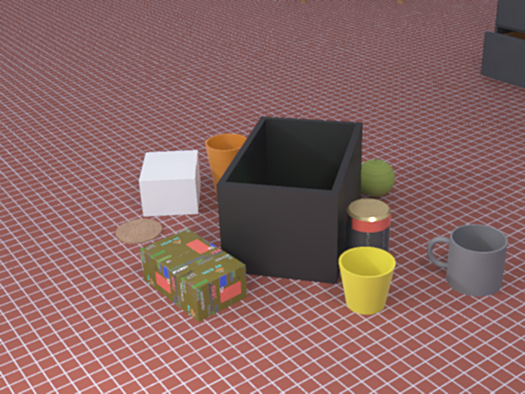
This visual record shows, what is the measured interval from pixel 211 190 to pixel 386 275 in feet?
1.777

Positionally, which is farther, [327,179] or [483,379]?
[327,179]

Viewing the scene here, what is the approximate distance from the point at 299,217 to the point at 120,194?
513 mm

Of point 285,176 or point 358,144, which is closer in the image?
point 358,144

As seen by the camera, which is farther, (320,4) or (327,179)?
(320,4)

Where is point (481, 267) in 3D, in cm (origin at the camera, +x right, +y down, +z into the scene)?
(34.7, 11.1, 119.1)

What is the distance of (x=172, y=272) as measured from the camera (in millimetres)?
1198

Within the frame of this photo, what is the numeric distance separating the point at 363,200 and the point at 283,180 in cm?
27.5

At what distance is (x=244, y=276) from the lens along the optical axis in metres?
1.217

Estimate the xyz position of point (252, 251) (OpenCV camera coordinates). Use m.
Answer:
(-0.017, 0.092, 1.274)

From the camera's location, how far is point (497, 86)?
2068 mm

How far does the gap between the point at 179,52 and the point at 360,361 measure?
1.597m

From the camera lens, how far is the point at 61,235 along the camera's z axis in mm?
1438

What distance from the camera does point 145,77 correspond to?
224.5 cm

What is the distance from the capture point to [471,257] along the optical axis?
1.188m

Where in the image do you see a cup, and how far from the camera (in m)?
[362, 287], 1.153 m

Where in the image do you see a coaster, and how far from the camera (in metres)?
(139, 231), 1.435 metres

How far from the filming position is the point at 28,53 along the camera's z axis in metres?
2.505

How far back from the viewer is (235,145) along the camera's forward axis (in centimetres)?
156.5
